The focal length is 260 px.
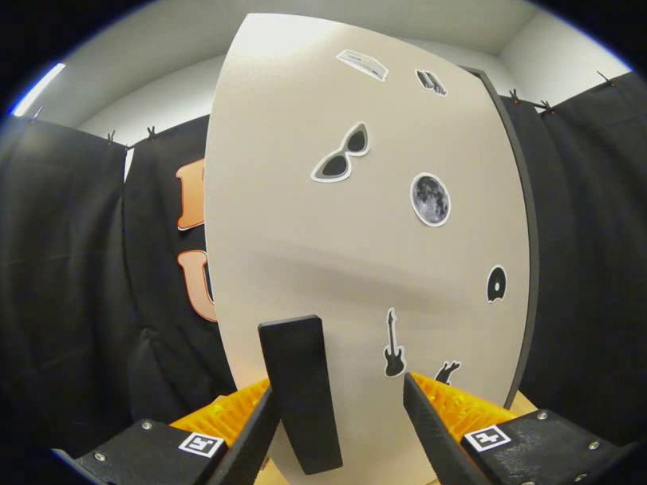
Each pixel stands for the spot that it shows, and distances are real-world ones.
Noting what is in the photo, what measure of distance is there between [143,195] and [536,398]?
183.3cm

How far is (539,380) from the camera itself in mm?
569

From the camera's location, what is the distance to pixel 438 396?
101mm

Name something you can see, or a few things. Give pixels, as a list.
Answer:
- shoe cabinet door [371, 236]
- door handle [301, 392]

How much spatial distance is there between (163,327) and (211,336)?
22.1 centimetres

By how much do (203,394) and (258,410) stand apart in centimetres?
97.0

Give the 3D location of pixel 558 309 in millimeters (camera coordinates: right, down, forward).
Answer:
(798, 229, 587)

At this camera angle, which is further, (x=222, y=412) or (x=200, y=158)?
(x=200, y=158)

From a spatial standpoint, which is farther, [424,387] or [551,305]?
[551,305]

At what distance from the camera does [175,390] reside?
29.15 inches

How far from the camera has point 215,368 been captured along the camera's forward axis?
0.753 meters

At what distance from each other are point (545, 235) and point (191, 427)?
0.965 m

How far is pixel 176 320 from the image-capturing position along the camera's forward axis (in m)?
0.794

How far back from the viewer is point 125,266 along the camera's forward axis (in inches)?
32.28

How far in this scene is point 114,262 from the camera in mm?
802

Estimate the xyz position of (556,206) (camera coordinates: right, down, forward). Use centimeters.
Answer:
(78.3, -17.6, 61.8)

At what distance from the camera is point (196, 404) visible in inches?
29.02
